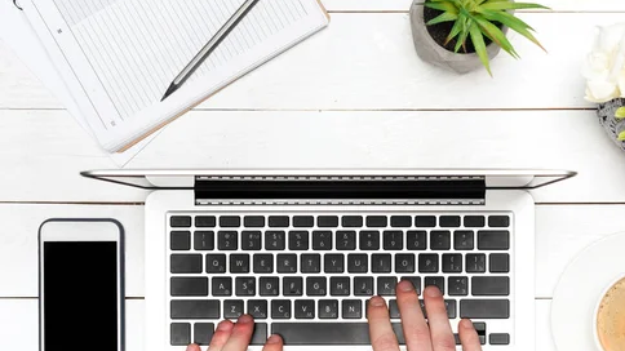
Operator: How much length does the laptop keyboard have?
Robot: 271 mm.
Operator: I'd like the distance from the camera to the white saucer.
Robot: 782 mm.
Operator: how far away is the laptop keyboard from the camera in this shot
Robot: 754 mm.
